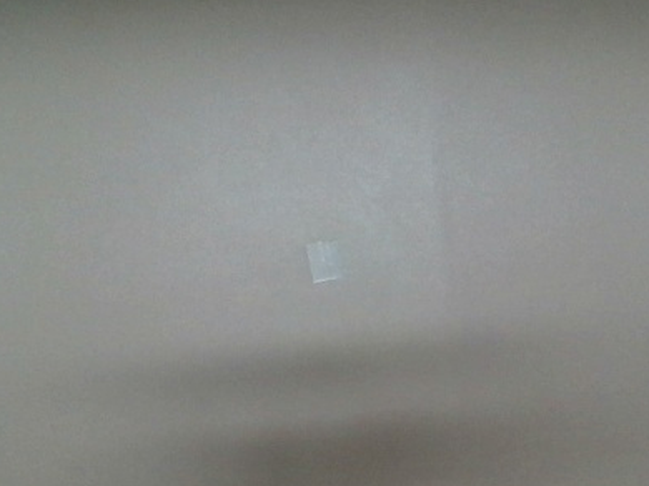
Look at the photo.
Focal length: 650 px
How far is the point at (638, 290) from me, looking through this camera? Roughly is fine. Somewhere near 49 centimeters.
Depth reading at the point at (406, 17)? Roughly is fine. Roughly 50 centimeters.
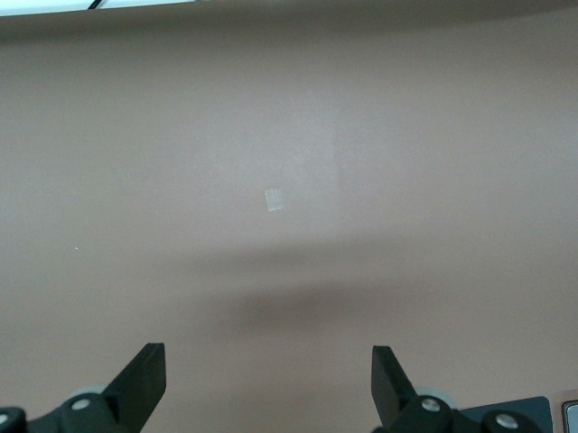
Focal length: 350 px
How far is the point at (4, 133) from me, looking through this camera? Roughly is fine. Somewhere near 49 centimeters.
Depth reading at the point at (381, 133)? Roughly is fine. Roughly 49 centimeters.
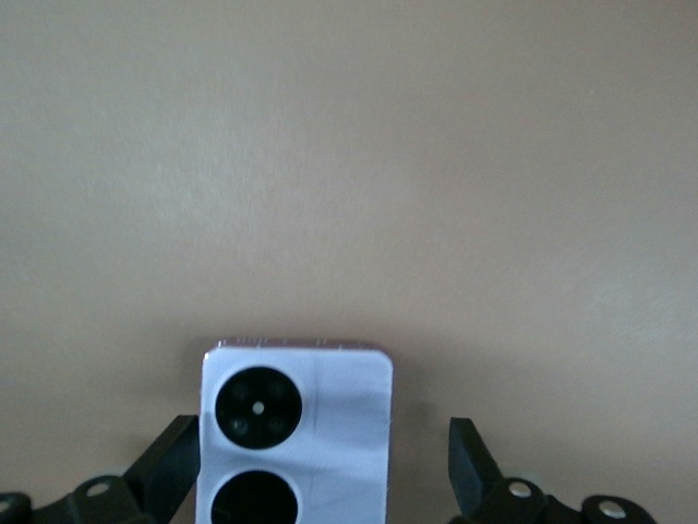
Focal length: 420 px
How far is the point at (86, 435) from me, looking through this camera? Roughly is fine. Somewhere near 17 centimeters.
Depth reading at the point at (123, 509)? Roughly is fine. Roughly 10 centimeters.
